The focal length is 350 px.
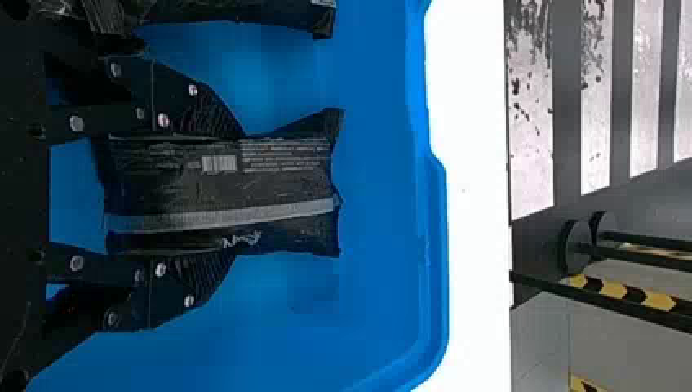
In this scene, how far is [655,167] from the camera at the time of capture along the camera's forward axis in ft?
7.96

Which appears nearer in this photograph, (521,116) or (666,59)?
(521,116)

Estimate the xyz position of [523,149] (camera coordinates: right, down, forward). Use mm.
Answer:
(804, -206, 1601)

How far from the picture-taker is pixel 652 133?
92.64 inches

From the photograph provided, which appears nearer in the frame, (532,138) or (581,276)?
(532,138)

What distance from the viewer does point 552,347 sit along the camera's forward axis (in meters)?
1.90

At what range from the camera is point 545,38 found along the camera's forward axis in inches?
63.89

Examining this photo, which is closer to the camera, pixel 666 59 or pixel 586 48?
pixel 586 48

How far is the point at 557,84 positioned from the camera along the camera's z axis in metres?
1.70

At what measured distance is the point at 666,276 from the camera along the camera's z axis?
1.83m

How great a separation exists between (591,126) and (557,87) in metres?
0.41

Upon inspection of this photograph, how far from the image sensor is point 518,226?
163.6cm

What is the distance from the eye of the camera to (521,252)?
5.485ft

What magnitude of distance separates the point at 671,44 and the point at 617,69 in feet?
2.63

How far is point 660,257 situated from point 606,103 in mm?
869

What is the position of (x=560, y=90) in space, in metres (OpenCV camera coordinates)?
(1.054, -0.513, 1.724)

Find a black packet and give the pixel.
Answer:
(175, 185)

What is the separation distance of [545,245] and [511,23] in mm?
1075
